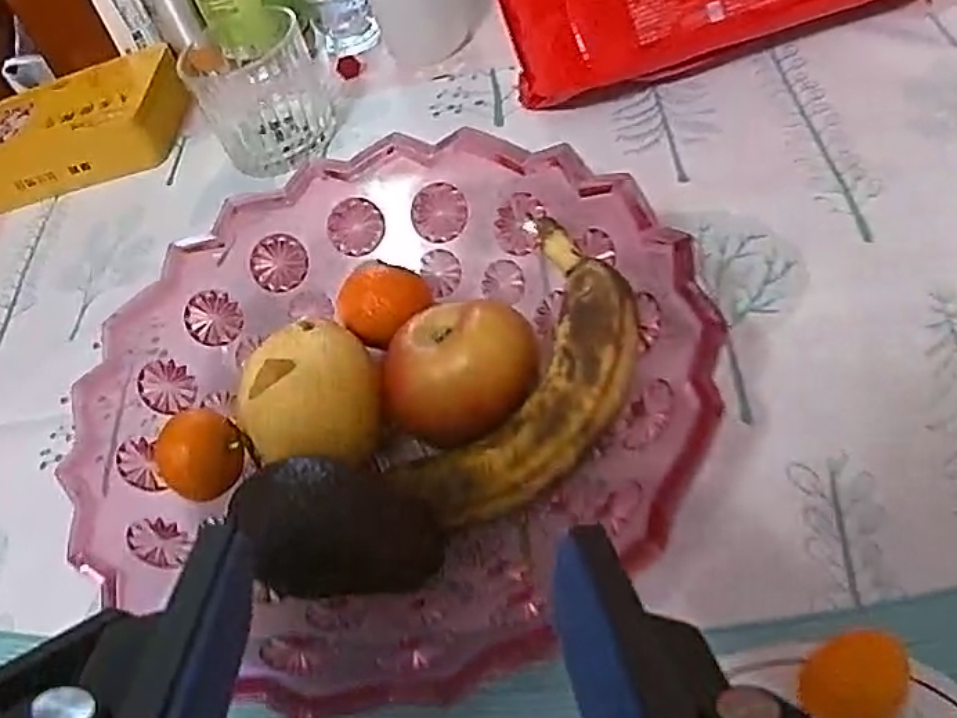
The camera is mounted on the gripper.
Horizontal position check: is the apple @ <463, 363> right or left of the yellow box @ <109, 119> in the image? right
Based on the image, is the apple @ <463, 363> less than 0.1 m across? yes
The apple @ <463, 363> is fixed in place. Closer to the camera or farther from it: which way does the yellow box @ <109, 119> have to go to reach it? closer
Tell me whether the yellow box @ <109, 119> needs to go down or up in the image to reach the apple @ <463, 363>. down
